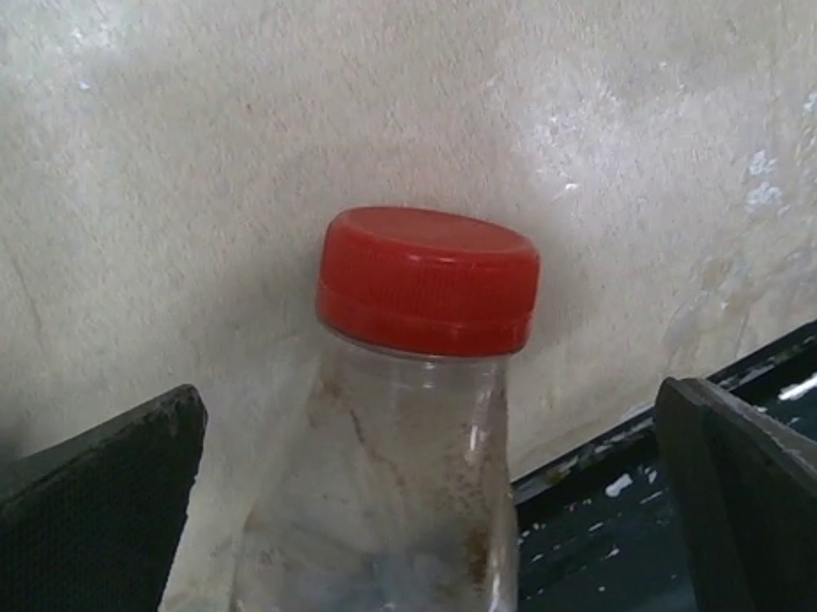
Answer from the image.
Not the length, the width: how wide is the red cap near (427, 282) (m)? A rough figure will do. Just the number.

0.04

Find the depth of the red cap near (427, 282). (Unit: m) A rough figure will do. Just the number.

0.13

